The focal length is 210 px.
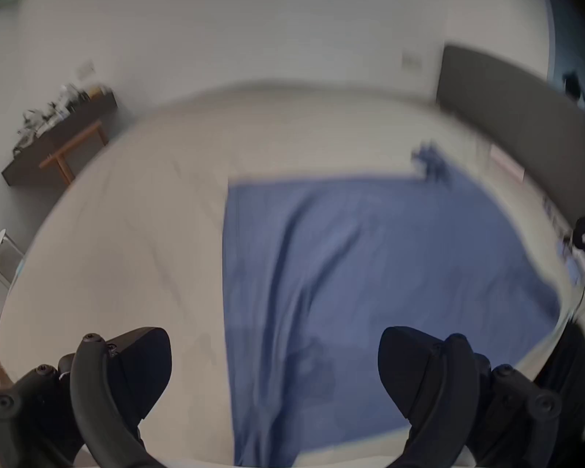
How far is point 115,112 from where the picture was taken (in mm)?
915

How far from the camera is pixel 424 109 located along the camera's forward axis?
1017mm

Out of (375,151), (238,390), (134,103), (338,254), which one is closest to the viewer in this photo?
(238,390)

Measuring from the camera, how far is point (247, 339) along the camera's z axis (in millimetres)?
211

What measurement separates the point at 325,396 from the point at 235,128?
0.715m

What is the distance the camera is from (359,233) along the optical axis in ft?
1.047

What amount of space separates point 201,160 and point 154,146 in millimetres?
282

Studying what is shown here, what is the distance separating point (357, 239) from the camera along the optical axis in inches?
12.23

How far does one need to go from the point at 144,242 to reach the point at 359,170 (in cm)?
45.9

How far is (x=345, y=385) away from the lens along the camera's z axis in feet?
0.589

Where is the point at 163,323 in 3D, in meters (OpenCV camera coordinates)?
(-0.160, 0.114, 0.210)

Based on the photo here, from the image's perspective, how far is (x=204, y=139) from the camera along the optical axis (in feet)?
1.846

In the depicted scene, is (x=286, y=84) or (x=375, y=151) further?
(x=286, y=84)

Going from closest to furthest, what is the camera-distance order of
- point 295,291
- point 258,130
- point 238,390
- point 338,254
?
point 238,390
point 295,291
point 338,254
point 258,130

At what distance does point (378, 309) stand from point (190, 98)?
1.416m

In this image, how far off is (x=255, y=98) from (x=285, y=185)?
814 mm

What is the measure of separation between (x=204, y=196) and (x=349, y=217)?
27.2 centimetres

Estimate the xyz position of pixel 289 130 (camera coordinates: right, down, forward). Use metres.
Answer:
(-0.004, -0.321, 0.592)

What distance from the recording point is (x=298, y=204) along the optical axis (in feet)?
1.180

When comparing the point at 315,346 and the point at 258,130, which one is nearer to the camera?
the point at 315,346

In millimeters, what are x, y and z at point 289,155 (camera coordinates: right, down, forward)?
(-6, -190, 480)

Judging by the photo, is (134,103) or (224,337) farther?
(134,103)

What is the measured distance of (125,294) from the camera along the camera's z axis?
228 mm
